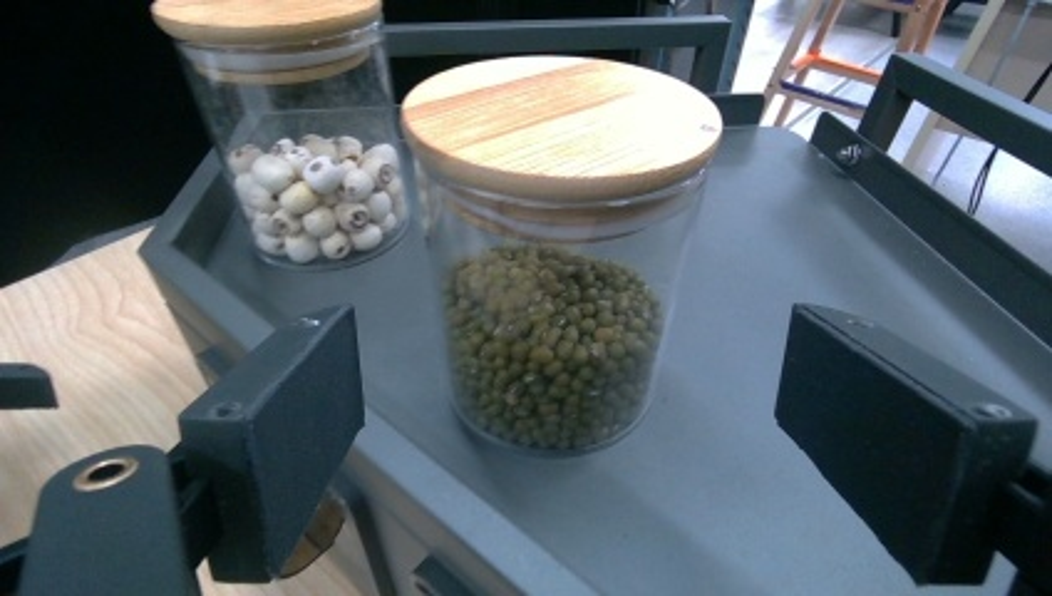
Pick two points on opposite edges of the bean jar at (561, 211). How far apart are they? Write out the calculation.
Actual size ≈ 12.0 cm
Edges: (561, 58), (561, 453)
Size in the image = 453 - 58 = 395 px
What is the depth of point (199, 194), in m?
0.24
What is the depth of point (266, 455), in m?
0.07
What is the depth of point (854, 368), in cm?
7.8
